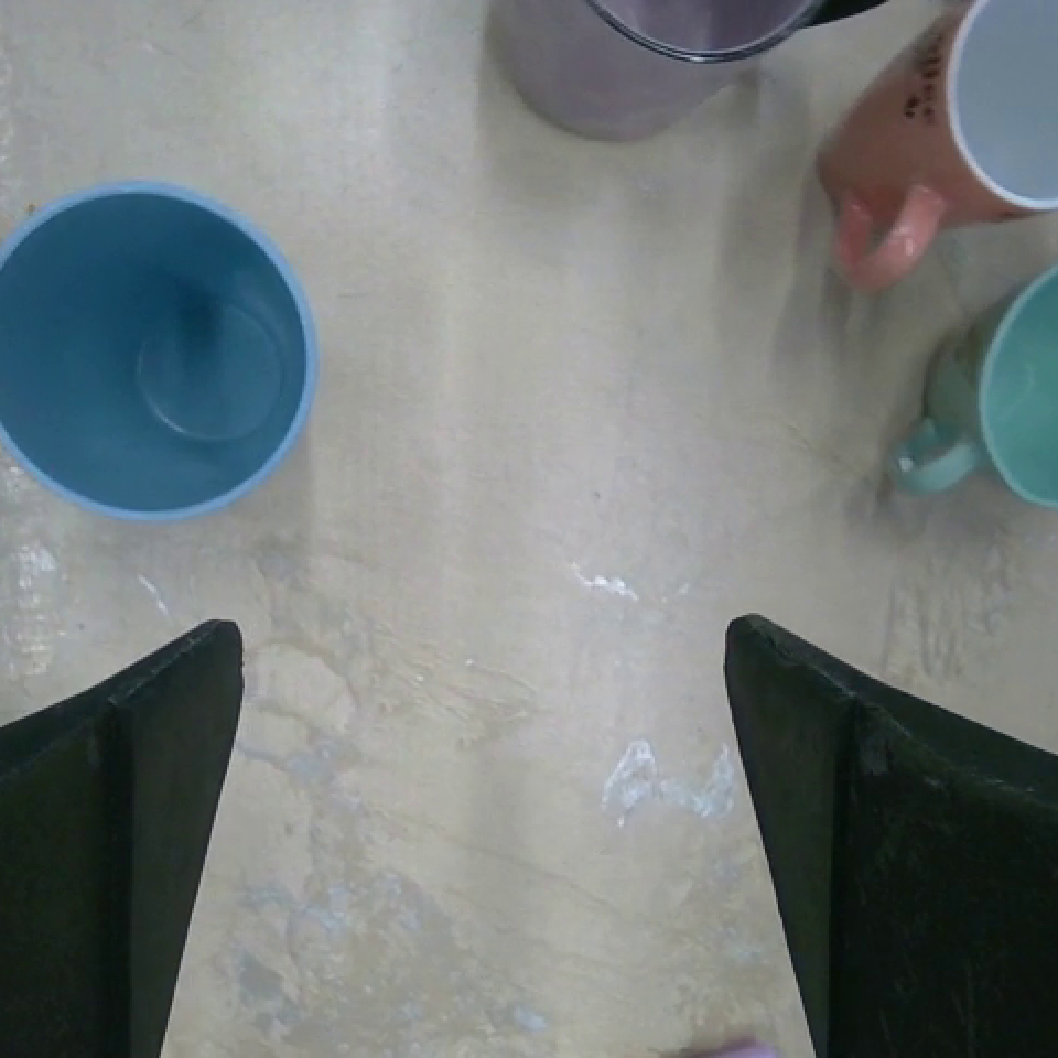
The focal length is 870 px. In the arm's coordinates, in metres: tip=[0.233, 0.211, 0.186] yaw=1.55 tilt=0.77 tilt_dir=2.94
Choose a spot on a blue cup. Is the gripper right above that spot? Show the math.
Blue cup: pixel (144, 336)
Where the gripper would land: (403, 516)
Gap right in the picture ≈ -0.088 m
Gap up in the picture ≈ 0.065 m
Picture right, in the arm's axes = (cos(yaw), sin(yaw)) = (cos(1.55), sin(1.55)) = (0.021, 1.000)
Picture up, in the arm's axes = (-sin(yaw), cos(yaw)) = (-1.000, 0.021)
Move = gap right * picture right + gap up * picture up = -0.088 * (0.021, 1.000) + 0.065 * (-1.000, 0.021) = (-0.067, -0.087) m
New position = tip + move = (0.233, 0.211) + (-0.067, -0.087) = (0.166, 0.124) m
Length of the move = sqrt((-0.067)^2 + (-0.087)^2) = 0.110 m
Lined up (within 0.02 m)? 0.110 >= 0.02, so no
